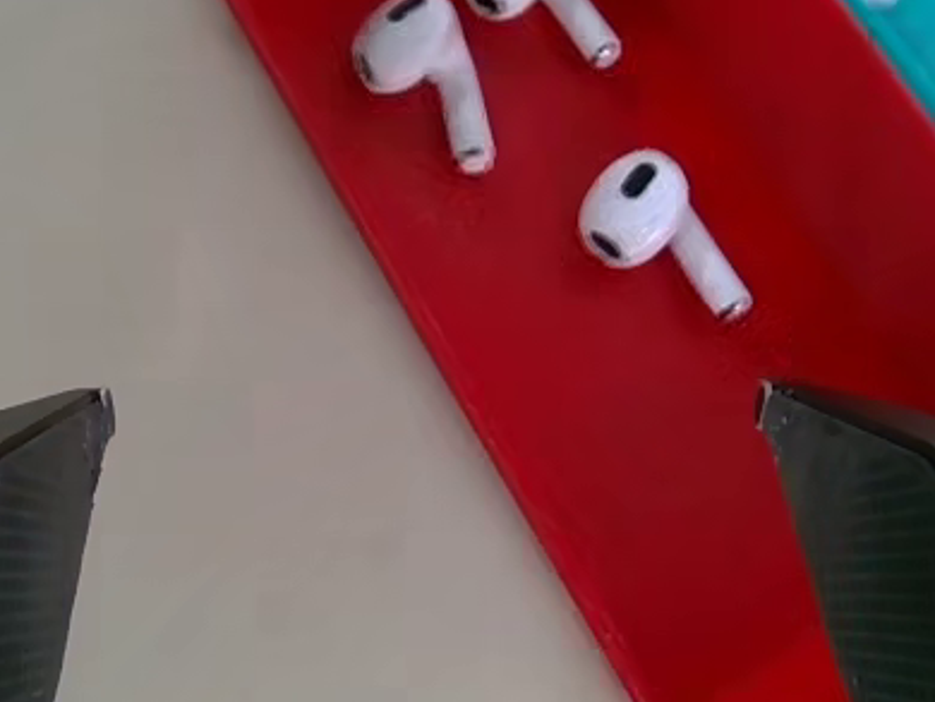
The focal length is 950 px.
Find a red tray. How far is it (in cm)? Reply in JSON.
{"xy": [555, 365], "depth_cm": 20.7}
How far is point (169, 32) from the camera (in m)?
0.220
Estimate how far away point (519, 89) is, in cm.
23.0
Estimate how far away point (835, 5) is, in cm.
20.1
